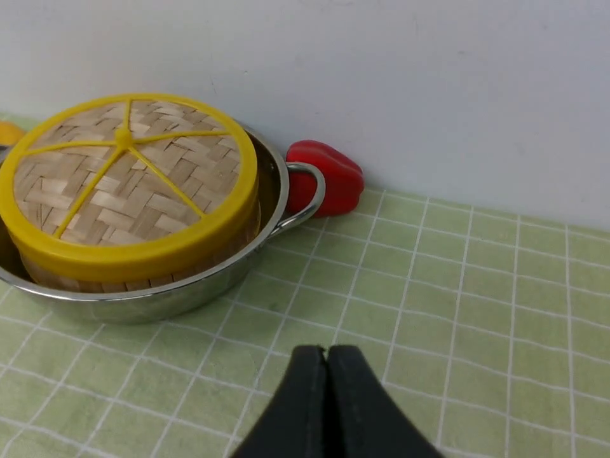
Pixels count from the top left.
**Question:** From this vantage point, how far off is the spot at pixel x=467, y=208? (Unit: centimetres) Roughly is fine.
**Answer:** Approximately 62 cm.

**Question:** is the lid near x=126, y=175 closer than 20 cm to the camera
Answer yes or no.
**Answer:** no

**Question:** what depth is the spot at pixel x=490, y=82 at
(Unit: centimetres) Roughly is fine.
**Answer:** About 53 cm from the camera.

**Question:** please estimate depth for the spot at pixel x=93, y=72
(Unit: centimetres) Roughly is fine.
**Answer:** 65 cm, roughly.

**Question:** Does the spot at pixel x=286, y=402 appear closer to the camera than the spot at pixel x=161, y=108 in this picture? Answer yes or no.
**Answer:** yes

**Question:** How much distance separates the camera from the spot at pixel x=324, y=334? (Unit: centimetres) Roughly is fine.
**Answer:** Maybe 49 cm.

